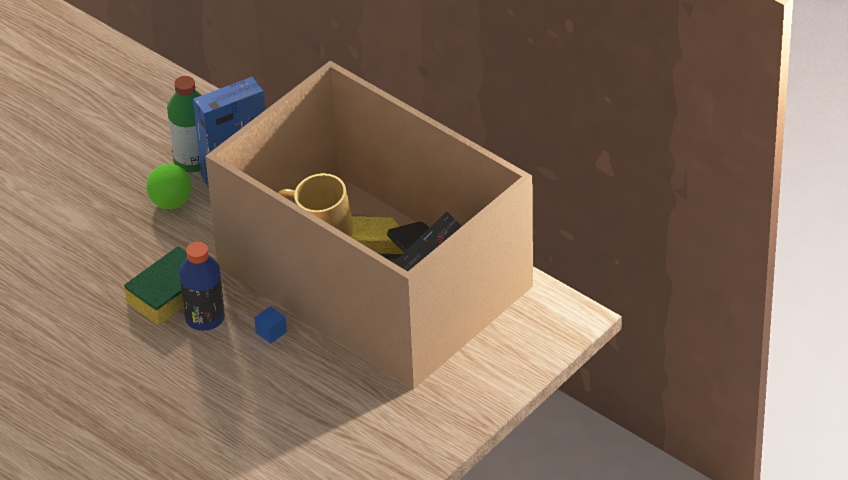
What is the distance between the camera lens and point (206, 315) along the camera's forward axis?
4.48m

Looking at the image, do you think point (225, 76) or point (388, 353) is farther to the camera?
point (225, 76)

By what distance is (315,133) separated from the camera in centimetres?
461.4

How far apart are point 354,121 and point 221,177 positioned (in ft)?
0.85

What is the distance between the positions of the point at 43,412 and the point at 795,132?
1.92 meters

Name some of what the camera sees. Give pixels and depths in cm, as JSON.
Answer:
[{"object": "ball", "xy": [169, 186], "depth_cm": 463.3}, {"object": "bottle", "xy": [201, 289], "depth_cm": 444.3}]

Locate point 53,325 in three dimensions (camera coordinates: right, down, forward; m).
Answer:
(-0.530, 0.122, 4.519)

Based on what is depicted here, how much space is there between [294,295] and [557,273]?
808 millimetres

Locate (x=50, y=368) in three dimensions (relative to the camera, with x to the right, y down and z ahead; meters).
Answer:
(-0.527, 0.181, 4.459)

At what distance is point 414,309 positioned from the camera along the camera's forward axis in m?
4.31

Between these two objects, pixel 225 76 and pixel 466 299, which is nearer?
pixel 466 299

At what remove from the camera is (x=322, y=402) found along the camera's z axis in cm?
439.7

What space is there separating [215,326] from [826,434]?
1270mm

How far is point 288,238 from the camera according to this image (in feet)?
14.47

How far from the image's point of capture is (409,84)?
5.16m

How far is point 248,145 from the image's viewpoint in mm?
4492

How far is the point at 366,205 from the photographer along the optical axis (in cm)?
466.9

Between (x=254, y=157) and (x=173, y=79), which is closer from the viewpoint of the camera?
(x=254, y=157)
